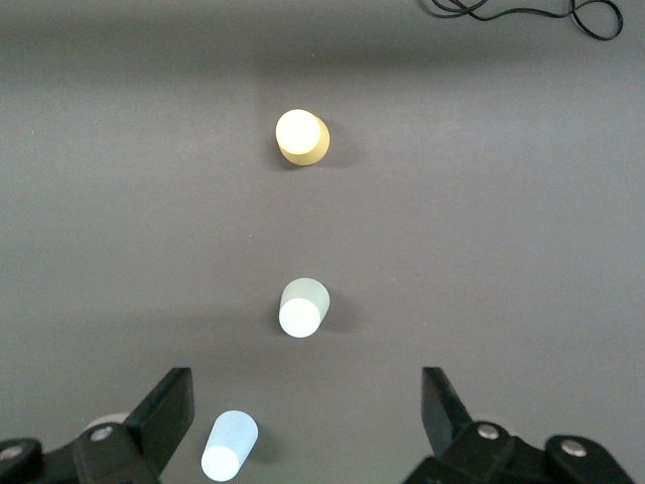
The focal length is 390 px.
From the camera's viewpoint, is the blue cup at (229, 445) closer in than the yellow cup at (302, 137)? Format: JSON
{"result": false}
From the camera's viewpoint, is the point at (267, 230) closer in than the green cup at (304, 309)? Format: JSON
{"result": false}
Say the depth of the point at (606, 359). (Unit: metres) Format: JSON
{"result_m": 0.606}
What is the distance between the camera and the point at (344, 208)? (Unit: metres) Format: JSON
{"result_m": 0.591}
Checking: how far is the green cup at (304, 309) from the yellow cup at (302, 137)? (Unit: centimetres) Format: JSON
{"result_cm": 22.3}
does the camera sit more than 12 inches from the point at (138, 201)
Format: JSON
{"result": true}
